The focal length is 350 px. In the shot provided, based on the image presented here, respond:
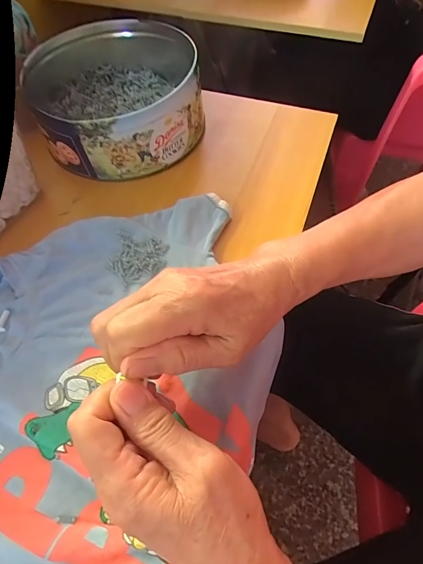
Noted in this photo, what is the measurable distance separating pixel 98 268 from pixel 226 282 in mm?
153

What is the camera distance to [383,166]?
3.787ft

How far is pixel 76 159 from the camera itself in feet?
1.195

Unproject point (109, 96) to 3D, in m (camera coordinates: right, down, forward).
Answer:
(-0.127, -0.231, 0.438)

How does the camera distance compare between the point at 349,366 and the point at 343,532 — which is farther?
the point at 343,532

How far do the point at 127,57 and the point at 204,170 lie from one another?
20.3cm

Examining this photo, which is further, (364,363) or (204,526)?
(364,363)

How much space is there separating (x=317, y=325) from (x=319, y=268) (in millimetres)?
167

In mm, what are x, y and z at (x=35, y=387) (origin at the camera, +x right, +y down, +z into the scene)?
(-131, 79, 261)

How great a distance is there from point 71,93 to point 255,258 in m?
0.349

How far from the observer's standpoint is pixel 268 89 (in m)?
0.820

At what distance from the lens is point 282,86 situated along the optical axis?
2.594 ft

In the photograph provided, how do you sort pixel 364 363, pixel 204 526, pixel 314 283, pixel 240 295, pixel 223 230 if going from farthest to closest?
pixel 364 363, pixel 223 230, pixel 314 283, pixel 240 295, pixel 204 526

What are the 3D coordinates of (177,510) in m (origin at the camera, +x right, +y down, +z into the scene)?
(-0.016, 0.107, 0.163)

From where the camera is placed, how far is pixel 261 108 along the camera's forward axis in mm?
436

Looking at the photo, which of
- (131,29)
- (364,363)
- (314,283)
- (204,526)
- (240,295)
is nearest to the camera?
(204,526)

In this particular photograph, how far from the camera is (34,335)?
284 mm

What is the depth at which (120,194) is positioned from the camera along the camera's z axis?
0.398 m

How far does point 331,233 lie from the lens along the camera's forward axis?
258mm

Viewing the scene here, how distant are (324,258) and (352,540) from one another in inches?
25.67

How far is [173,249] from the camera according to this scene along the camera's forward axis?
32.0 cm

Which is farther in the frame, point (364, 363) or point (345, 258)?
point (364, 363)

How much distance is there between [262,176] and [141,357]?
28.7 centimetres
